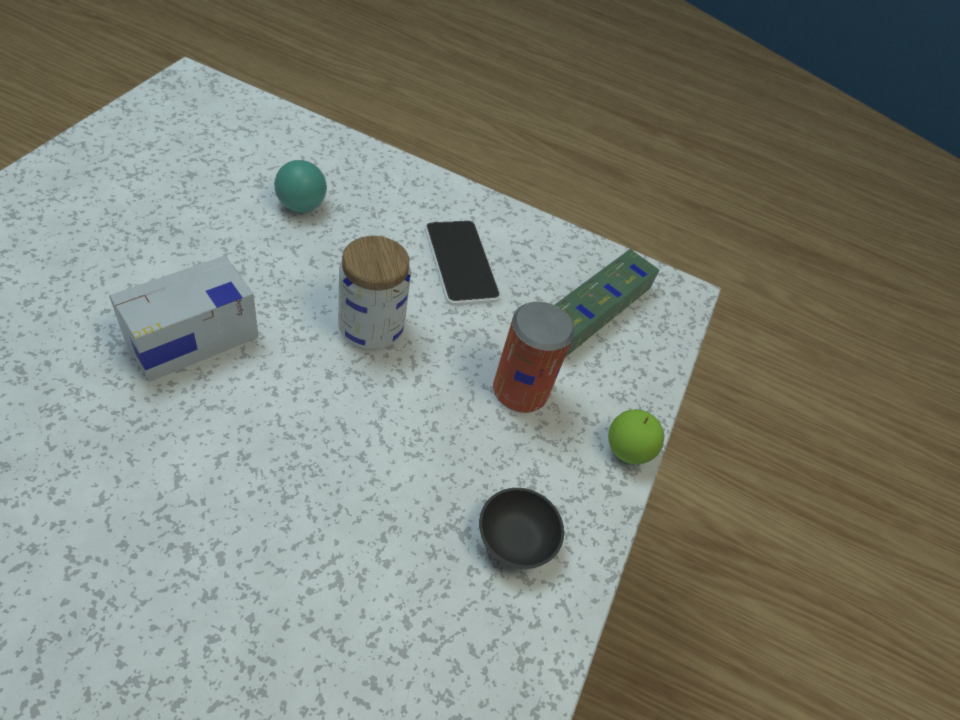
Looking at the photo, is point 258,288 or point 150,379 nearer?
point 150,379

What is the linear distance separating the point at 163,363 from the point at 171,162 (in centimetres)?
36.2

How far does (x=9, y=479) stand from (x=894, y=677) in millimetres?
1571

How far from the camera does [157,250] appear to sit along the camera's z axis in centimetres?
88.3

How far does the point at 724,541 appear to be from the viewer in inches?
62.00

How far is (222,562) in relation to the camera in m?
0.664

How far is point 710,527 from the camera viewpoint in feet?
5.218

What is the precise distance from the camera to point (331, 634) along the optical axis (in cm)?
64.1

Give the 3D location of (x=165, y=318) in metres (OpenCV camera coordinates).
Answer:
(-0.317, -0.042, 0.731)

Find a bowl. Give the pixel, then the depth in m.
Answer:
(521, 528), 0.730 m

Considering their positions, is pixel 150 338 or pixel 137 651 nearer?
pixel 137 651

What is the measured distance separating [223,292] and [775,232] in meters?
1.968

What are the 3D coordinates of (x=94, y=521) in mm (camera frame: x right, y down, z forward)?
(-355, 149, 668)

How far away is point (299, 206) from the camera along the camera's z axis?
3.056 feet

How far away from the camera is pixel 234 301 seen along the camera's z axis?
760mm

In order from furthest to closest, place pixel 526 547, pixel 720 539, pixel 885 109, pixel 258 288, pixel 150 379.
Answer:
pixel 885 109 → pixel 720 539 → pixel 258 288 → pixel 150 379 → pixel 526 547

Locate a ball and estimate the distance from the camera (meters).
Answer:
(300, 186), 0.915 meters

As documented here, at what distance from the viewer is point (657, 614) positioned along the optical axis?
4.750ft

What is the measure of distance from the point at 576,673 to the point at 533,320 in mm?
338
